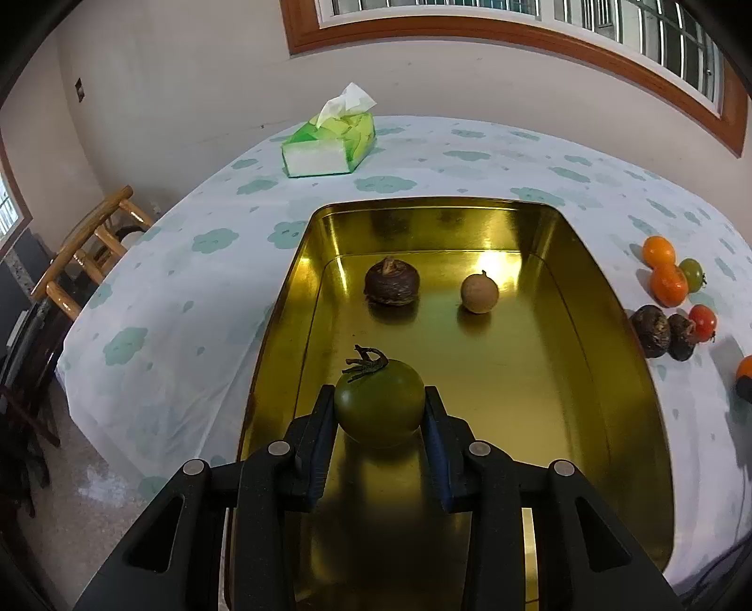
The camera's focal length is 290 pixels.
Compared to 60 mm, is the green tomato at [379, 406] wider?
nope
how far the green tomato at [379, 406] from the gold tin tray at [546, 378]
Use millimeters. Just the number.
108
